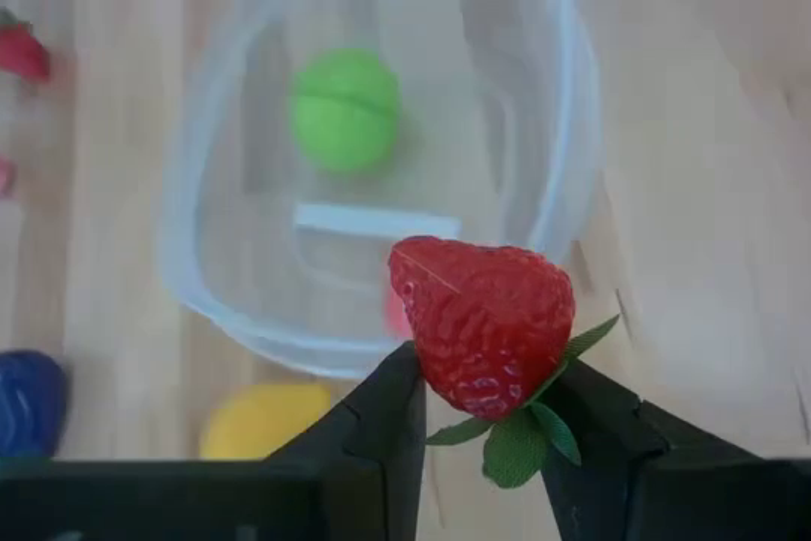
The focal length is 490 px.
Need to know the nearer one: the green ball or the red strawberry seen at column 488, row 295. the red strawberry
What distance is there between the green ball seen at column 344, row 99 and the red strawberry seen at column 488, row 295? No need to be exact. 136 mm
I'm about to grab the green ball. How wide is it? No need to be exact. 44 mm
